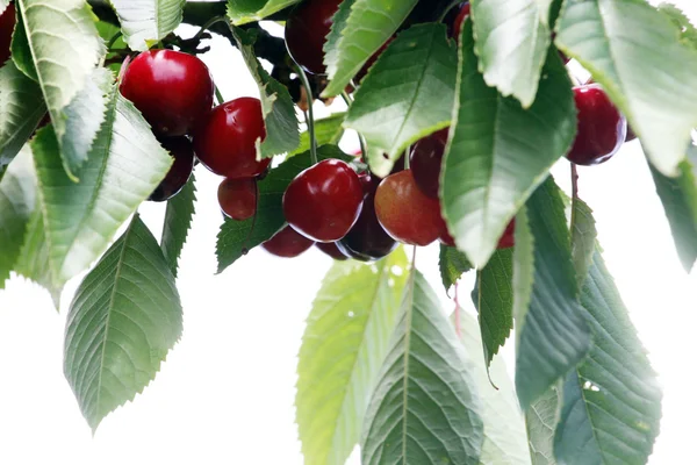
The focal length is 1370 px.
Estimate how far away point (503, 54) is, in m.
0.310
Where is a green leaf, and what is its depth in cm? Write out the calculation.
Position in the image: (500, 150)
Edges: (467, 255), (551, 52)
Size in pixels = √((551 − 467)² + (255 − 52)²) = 220 px
Physical size ≈ 4.9 cm
Depth = focal length × physical size / size in pixels = 1370 × 4.9 / 220 = 30.5 cm
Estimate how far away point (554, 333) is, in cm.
33.4
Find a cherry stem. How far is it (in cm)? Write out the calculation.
Position in the image: (309, 114)
Edges: (301, 68), (315, 164)
Size in pixels = √((315 − 301)² + (164 − 68)²) = 97 px
Physical size ≈ 2.9 cm
Depth = focal length × physical size / size in pixels = 1370 × 2.9 / 97 = 41.0 cm
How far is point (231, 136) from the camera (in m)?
0.381
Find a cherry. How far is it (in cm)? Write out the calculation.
Position in the image: (169, 90)
Edges: (128, 65), (206, 113)
Size in pixels = √((206 − 128)² + (113 − 65)²) = 92 px
Physical size ≈ 2.5 cm
Depth = focal length × physical size / size in pixels = 1370 × 2.5 / 92 = 37.2 cm
